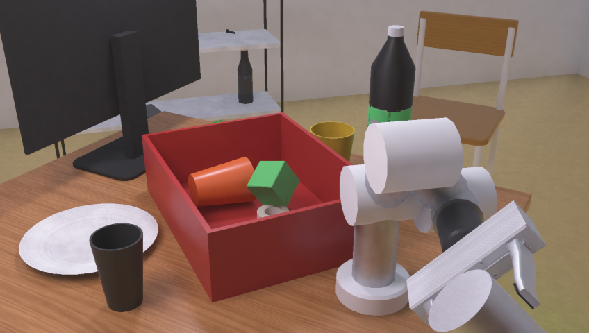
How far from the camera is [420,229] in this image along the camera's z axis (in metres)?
0.84

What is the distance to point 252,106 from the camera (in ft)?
8.00

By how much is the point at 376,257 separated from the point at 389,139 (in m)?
0.24

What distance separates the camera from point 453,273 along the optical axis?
654mm

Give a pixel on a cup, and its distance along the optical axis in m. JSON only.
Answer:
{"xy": [222, 184], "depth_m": 1.109}

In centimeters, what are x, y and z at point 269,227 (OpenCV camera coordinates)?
(-3.6, 8.9, 89.2)

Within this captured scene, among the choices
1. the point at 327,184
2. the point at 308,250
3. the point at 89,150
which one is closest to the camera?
the point at 308,250

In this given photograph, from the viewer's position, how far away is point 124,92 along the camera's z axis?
1272 mm

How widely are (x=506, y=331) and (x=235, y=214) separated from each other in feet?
2.27

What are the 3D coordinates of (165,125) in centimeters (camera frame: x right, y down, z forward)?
(-32.8, -10.5, 154.8)

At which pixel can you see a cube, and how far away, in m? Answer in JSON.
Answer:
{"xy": [273, 183], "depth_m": 1.061}

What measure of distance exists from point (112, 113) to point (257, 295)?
1.902 ft

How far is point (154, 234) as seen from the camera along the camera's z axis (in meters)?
1.04

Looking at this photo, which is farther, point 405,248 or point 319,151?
point 319,151

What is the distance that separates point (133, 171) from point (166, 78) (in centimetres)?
25.9

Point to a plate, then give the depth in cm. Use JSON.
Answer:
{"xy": [72, 233], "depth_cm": 106.6}

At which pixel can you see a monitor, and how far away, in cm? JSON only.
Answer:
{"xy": [96, 70], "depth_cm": 121.8}

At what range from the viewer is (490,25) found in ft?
8.43

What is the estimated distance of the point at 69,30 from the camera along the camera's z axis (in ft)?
3.73

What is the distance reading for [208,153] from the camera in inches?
48.94

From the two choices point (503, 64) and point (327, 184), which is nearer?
point (327, 184)
